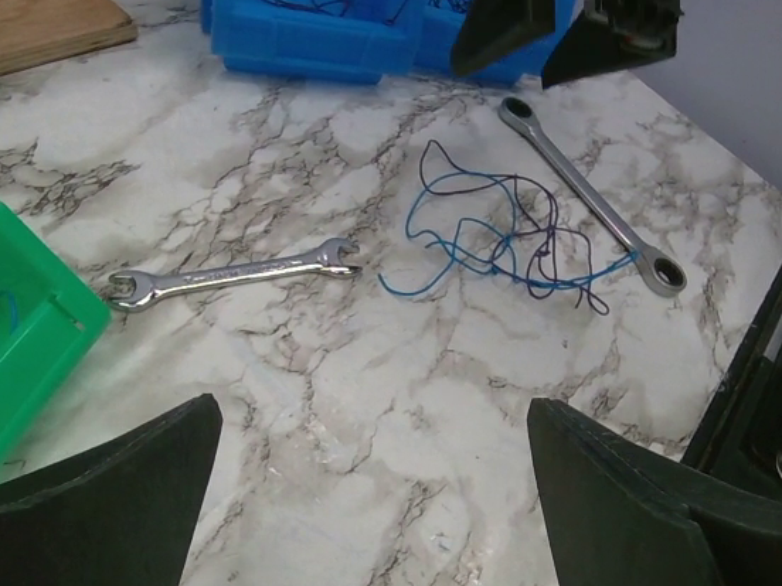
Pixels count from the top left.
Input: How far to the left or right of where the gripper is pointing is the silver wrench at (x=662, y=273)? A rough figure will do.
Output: right 226 mm
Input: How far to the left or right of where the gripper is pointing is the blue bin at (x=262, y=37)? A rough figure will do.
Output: left 90 mm
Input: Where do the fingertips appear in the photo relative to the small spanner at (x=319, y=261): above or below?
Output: below
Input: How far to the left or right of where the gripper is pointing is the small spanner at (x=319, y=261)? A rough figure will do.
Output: left 44 mm
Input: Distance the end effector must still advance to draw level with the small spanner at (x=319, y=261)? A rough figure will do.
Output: 182 mm
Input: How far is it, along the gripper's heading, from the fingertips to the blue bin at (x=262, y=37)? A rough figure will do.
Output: 330 mm
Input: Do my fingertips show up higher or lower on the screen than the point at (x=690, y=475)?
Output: higher
